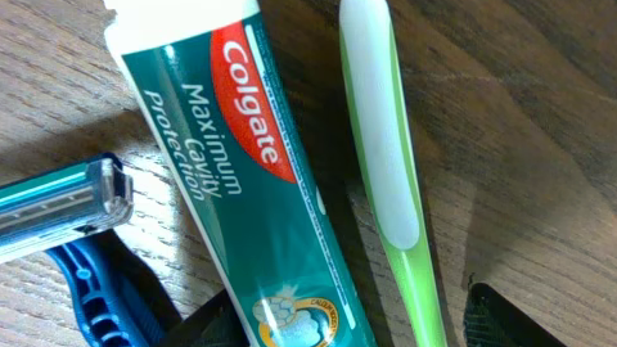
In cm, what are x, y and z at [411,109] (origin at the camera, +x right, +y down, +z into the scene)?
(2.2, -1.3, 8.6)

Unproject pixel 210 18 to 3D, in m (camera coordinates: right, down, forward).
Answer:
(-0.013, -0.021, 0.058)

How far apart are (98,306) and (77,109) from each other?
0.133 ft

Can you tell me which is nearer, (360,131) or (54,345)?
(360,131)

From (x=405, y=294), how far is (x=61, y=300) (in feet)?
0.254

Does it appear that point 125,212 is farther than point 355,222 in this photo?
No

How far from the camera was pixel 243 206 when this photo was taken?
0.069m

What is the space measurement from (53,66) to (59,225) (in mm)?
30

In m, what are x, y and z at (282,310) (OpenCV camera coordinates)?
(-0.005, 0.026, 0.080)

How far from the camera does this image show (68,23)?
78mm

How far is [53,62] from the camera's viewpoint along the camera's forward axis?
8.0 centimetres

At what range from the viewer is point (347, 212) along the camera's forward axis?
3.74 inches

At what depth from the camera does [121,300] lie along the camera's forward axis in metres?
0.090

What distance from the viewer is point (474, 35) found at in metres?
0.080

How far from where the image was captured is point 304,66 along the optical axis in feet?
0.268

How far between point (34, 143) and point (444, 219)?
0.088 meters

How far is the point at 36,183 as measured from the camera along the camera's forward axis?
0.238 ft

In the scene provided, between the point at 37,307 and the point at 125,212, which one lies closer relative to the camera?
the point at 125,212

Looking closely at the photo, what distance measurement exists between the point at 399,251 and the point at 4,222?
0.070 m

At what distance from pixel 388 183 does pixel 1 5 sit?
7.6 centimetres

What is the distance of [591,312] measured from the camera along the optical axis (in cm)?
11.1
